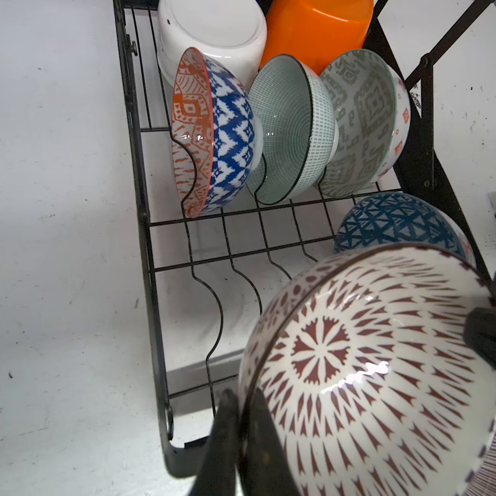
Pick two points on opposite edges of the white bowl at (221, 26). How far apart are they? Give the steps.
Actual size ≈ 9.7 cm
Edge pixels: (157, 41), (264, 45)
Size in the image = √((264 − 157)² + (45 − 41)²) = 107 px
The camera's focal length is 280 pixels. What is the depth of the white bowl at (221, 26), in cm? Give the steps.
Depth = focal length × actual size / size in the image = 280 × 9.7 / 107 = 25.4 cm
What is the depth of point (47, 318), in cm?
22.4
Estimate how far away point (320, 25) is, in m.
0.254
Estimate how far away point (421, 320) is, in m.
0.131
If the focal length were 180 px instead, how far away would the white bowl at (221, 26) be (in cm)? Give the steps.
Depth = focal length × actual size / size in the image = 180 × 9.7 / 107 = 16.3 cm
